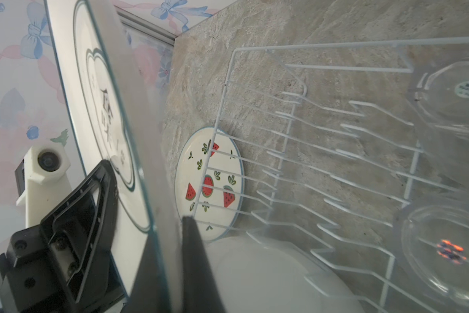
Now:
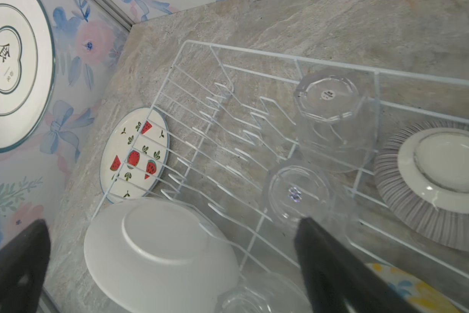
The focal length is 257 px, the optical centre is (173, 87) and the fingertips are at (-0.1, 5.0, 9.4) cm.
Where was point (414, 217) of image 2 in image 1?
out of view
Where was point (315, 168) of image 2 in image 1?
out of view
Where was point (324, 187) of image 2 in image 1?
out of view
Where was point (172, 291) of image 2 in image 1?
out of view
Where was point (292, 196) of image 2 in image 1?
[445, 254]
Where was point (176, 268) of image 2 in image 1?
out of view
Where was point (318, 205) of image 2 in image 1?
out of view
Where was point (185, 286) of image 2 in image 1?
out of view
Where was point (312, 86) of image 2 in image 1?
[434, 79]
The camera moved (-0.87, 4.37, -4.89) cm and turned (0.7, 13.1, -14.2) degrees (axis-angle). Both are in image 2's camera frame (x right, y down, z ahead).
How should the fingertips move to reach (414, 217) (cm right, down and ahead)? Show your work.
Match in image 1: out of view, so can't triangulate
Estimated depth ≈ 23.2 cm
Right of the camera ≈ 22.0 cm
Down from the camera ≈ 11.0 cm
From the fingertips = (right, down, depth) - fingertips = (22.0, 11.0, 23.2) - (-0.1, 5.0, 9.4) = (22.1, 6.0, 13.8) cm
Between the fingers? no
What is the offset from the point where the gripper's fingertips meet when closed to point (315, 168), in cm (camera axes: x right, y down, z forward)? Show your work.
Match in image 1: out of view, so can't triangulate
Estimated depth ≈ 24.9 cm
Right of the camera ≈ 13.9 cm
Down from the camera ≈ 7.4 cm
From the fingertips = (right, down, depth) - fingertips = (13.9, 7.4, 24.9) - (-0.1, 5.0, 9.4) = (14.0, 2.4, 15.5) cm
Between the fingers? no
